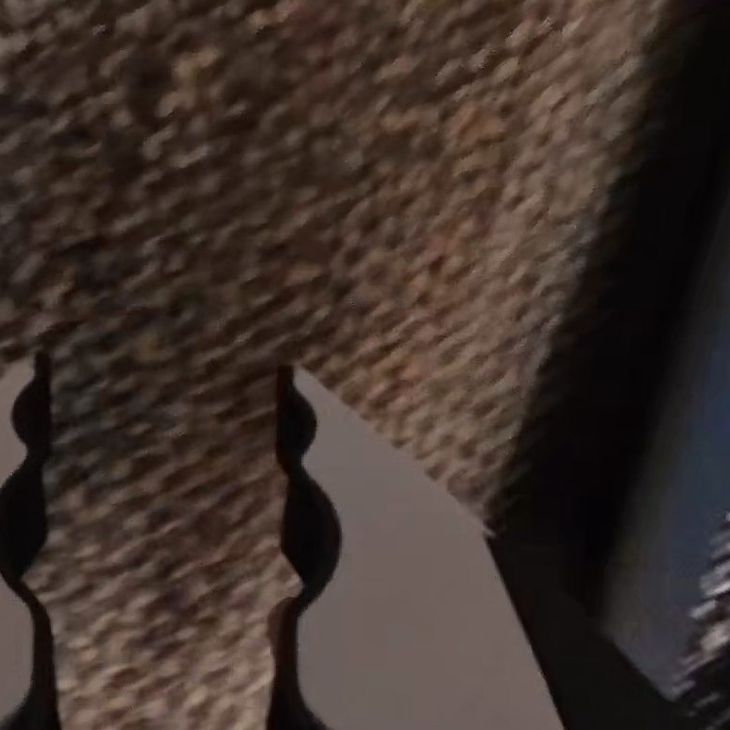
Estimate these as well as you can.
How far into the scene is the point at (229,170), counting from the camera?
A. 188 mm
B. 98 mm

A. 188 mm

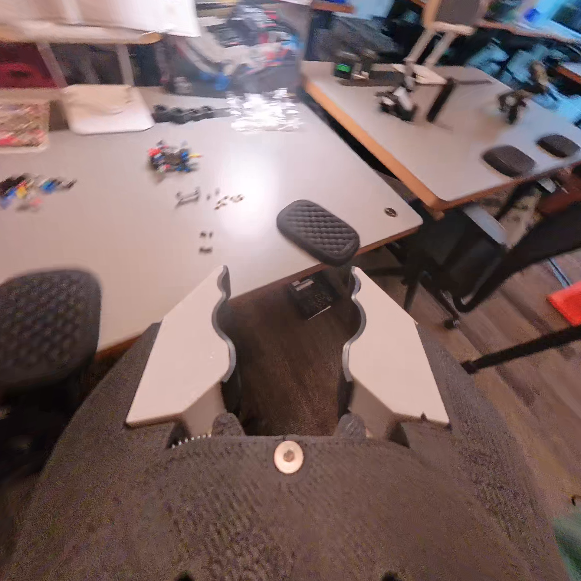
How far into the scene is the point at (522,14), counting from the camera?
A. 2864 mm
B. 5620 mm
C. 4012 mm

A. 2864 mm

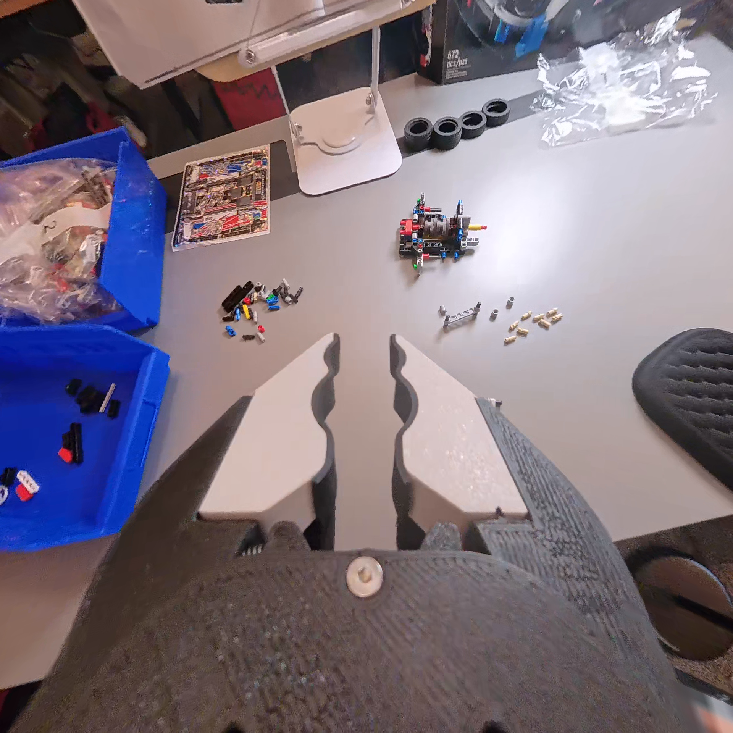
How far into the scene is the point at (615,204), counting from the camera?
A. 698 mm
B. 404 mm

B. 404 mm

